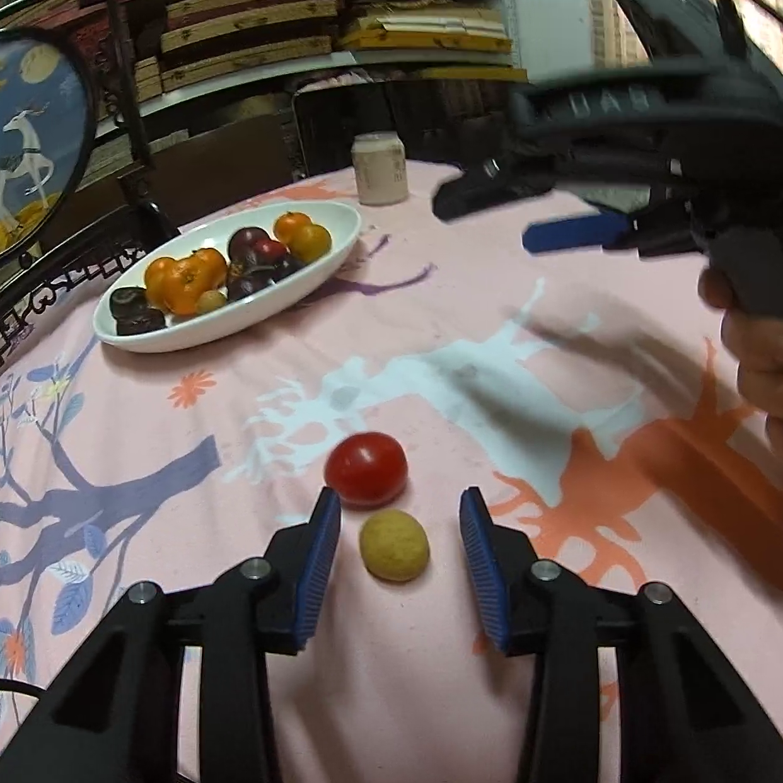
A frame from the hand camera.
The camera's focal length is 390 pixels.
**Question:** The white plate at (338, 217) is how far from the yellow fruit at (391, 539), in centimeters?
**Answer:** 31.7

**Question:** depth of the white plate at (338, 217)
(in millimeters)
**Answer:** 344

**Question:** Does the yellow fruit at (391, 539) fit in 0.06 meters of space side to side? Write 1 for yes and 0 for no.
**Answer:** 1

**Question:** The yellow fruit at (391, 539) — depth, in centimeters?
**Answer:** 12.4

